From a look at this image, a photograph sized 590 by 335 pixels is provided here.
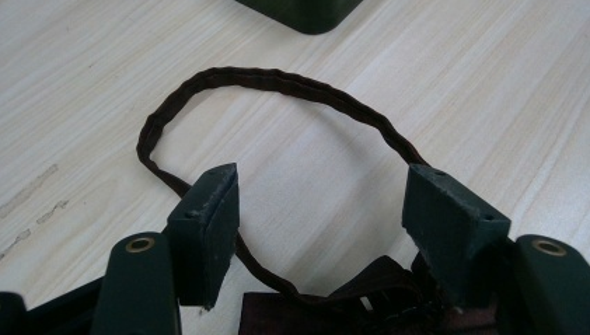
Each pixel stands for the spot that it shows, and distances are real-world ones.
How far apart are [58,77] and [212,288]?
0.724ft

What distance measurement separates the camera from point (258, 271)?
138 millimetres

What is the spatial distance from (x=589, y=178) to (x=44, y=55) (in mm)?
345

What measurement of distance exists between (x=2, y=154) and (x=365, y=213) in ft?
0.727

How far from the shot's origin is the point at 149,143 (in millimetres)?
173

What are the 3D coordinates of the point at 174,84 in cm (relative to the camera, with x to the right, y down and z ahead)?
(-7.8, -5.3, 19.6)

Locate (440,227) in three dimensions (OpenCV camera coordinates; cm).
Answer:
(3.9, 1.6, 8.1)

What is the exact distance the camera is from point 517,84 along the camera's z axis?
165 millimetres

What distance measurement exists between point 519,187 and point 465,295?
98mm

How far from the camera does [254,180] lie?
160 millimetres

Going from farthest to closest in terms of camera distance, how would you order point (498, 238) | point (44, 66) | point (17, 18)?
point (17, 18)
point (44, 66)
point (498, 238)

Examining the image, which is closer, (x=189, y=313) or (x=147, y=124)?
(x=189, y=313)

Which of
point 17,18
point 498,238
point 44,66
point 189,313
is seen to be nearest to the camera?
point 498,238

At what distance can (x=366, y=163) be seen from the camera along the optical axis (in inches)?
6.18

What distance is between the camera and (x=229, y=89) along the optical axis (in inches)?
7.41

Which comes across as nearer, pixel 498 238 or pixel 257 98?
pixel 498 238

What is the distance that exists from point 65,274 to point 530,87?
0.858 ft

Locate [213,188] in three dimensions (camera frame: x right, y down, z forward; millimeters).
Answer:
(-22, 6, 83)

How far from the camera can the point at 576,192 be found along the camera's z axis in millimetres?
138

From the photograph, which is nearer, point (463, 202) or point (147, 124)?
point (463, 202)

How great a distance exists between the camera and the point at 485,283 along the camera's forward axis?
71 millimetres

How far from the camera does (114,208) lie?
163 mm

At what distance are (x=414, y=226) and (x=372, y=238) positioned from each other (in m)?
0.049
